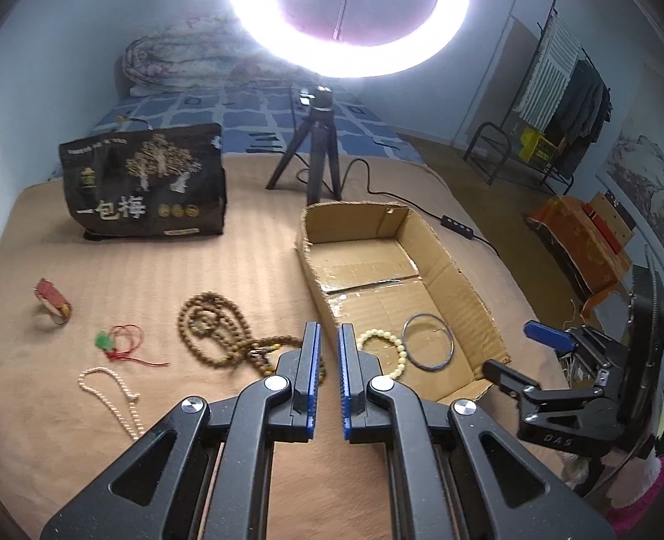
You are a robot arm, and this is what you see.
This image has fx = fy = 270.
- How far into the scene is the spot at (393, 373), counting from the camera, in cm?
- Around 25.4 cm
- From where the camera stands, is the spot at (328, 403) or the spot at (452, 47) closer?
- The spot at (328, 403)
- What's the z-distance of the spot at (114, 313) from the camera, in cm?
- Around 22.6 cm
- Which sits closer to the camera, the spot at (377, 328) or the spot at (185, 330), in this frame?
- The spot at (185, 330)
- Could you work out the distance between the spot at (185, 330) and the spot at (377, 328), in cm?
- Around 20.8 cm
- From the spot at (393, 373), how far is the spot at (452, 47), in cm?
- Around 196.9 cm
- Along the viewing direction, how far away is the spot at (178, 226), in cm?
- Around 29.7 cm
